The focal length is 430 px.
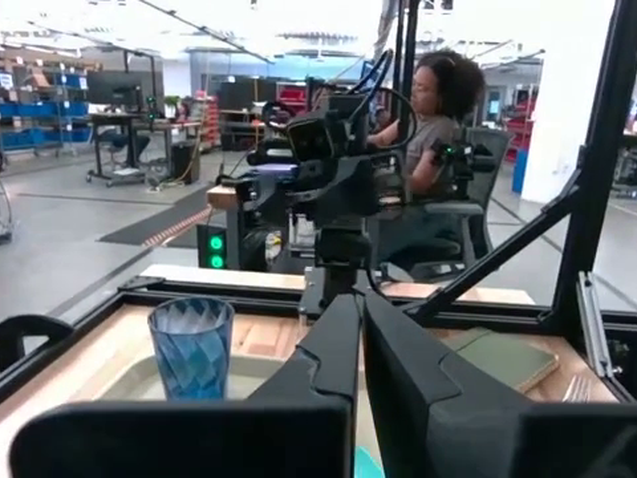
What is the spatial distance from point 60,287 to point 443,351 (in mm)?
3101

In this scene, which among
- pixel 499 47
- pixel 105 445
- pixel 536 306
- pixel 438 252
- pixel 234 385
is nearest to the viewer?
pixel 105 445

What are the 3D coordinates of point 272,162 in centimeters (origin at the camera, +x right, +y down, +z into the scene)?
(-19.7, -32.9, 186.7)

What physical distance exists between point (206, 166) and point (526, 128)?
13.362 ft

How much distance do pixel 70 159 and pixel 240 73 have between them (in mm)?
2687

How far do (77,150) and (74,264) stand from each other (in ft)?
11.56

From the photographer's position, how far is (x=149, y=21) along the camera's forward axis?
17.115ft

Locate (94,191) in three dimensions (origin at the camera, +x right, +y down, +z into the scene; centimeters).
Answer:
(-260.7, -54.9, 506.5)

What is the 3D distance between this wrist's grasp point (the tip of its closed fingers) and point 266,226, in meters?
0.35

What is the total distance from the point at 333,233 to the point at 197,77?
5421 mm

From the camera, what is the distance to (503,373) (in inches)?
21.77

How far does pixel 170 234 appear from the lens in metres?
3.72

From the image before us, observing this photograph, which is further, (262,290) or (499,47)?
(499,47)

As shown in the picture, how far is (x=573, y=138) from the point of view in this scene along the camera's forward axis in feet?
14.57

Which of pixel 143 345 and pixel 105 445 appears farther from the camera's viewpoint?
pixel 143 345

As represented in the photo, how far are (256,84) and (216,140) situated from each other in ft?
3.02

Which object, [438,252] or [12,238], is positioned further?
[12,238]

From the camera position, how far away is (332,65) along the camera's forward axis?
206.23 inches

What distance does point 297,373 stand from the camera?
0.07m

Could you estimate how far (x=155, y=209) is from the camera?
4451 mm

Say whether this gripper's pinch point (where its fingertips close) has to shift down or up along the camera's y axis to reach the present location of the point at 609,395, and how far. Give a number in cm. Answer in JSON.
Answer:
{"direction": "down", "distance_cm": 17.8}

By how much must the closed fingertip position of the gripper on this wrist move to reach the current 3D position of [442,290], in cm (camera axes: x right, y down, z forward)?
(18.6, 6.2, 57.5)

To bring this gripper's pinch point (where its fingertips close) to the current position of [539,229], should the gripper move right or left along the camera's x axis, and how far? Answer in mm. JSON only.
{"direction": "right", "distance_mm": 312}

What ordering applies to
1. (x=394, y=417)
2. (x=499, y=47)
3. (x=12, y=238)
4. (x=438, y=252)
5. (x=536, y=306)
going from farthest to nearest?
(x=499, y=47) > (x=12, y=238) > (x=438, y=252) > (x=536, y=306) > (x=394, y=417)

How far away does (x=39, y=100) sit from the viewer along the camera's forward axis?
544.5 cm

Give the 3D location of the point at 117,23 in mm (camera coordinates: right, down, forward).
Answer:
(-2427, -2605, 5232)

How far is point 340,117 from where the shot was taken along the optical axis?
461mm
